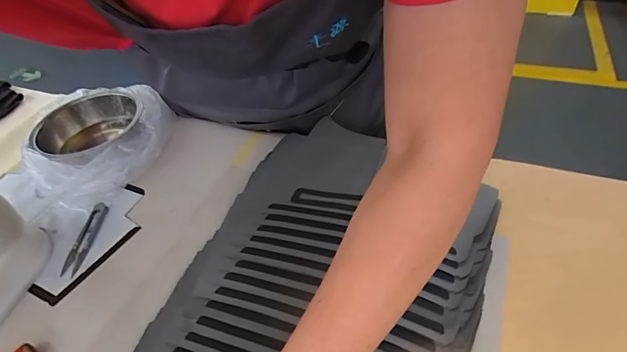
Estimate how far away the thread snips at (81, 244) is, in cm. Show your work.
Endpoints: (102, 202), (62, 276)
Real size: about 10.9 cm
Size in the image = sqrt((102 - 62)^2 + (276 - 202)^2) = 84 px
Focal length: about 370 px
Depth = focal length * real size / size in the image = 370 * 10.9 / 84 = 48.0 cm
